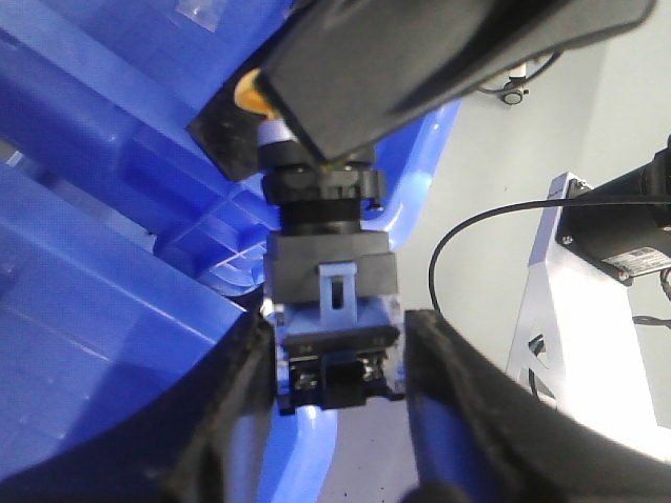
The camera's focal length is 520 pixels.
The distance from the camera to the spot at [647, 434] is 21in.
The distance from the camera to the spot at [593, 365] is 21in.
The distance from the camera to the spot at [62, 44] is 7in.
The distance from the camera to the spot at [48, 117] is 8in.
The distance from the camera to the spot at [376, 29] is 4in.
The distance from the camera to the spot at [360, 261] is 4in.
